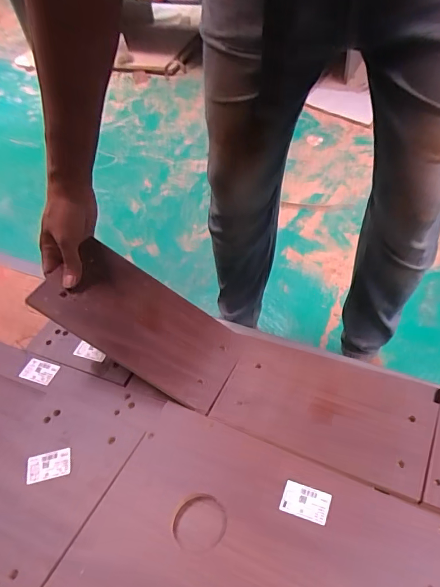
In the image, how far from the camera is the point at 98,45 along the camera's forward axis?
1.703ft

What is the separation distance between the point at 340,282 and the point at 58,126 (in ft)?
2.88

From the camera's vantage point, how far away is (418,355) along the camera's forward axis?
3.324 ft

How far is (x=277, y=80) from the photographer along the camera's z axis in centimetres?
56.5

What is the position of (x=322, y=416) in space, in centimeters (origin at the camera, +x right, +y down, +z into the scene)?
(15.7, 18.8, 56.9)

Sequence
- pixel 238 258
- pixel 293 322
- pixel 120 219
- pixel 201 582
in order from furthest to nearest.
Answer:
1. pixel 120 219
2. pixel 293 322
3. pixel 238 258
4. pixel 201 582

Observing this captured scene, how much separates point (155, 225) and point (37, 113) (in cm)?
117.3

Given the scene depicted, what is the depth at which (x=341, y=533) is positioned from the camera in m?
0.45

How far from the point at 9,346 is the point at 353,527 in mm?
658

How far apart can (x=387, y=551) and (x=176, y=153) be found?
1651mm

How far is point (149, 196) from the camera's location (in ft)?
5.21

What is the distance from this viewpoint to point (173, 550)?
46.1 cm

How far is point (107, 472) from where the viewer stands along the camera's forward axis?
532mm

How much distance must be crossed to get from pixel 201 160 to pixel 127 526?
1496 mm

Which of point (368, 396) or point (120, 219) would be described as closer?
point (368, 396)

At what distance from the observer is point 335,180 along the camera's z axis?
5.230 feet

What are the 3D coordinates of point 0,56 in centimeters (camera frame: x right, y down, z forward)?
(-114.9, -121.6, 244.4)

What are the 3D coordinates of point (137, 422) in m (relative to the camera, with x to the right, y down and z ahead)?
(-0.125, 0.202, 0.592)

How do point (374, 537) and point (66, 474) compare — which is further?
point (66, 474)

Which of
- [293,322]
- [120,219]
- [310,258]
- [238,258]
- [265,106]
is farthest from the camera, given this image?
[120,219]

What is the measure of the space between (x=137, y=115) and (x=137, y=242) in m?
0.82

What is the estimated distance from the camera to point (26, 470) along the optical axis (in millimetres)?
554

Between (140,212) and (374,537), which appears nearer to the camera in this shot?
(374,537)
